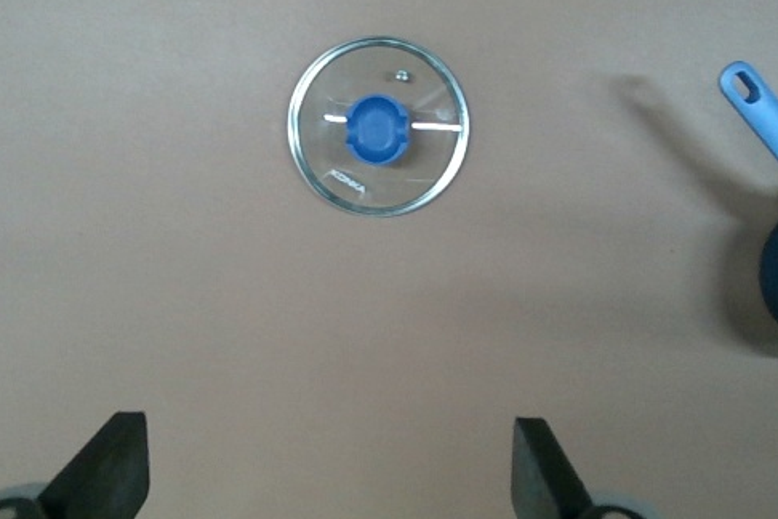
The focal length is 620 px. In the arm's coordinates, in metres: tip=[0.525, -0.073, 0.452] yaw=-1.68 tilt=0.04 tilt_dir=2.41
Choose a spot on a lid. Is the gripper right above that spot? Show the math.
Lid: at (376, 119)
Going straight down, the gripper lands at: (370, 226)
Offset right in the picture ≈ 0.009 m
Offset up in the picture ≈ 0.103 m
Picture right, in the arm's axes = (cos(yaw), sin(yaw)) = (cos(-1.68), sin(-1.68)) = (-0.109, -0.994)
Picture up, in the arm's axes = (-sin(yaw), cos(yaw)) = (0.994, -0.109)
Move = offset right * picture right + offset up * picture up = 0.009 * (-0.109, -0.994) + 0.103 * (0.994, -0.109) = (0.101, -0.020) m
New position = tip + move = (0.525, -0.073) + (0.101, -0.020) = (0.626, -0.093) m
Length of the move = sqrt(0.101^2 + (-0.020)^2) = 0.103 m
Lined up (within 0.02 m)? 0.103 >= 0.02, so no
